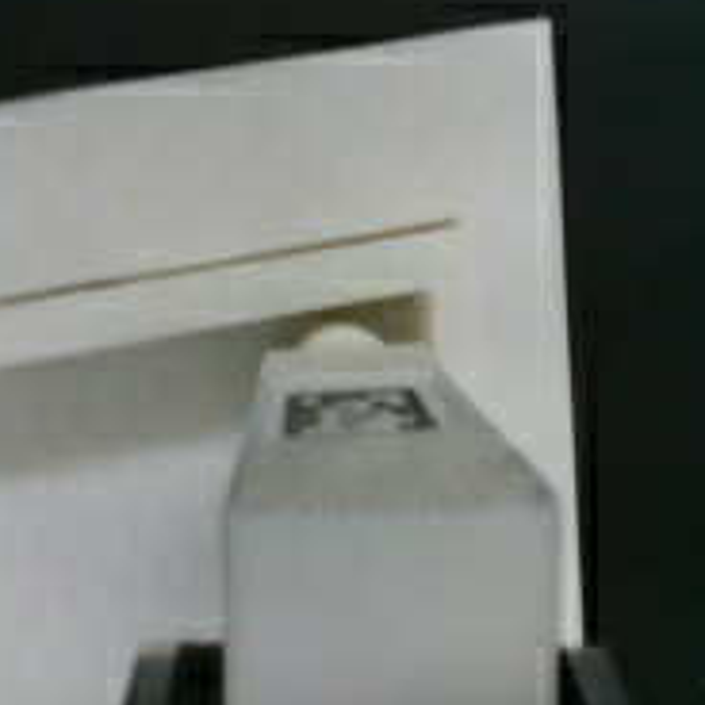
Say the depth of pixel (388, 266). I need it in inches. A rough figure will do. About 5 inches
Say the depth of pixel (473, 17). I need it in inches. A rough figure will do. About 6 inches
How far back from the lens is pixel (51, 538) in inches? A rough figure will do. About 5 inches
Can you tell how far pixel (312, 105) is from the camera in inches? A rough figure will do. About 5 inches
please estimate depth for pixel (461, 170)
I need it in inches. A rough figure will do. About 5 inches
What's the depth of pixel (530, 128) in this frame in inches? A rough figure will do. About 5 inches
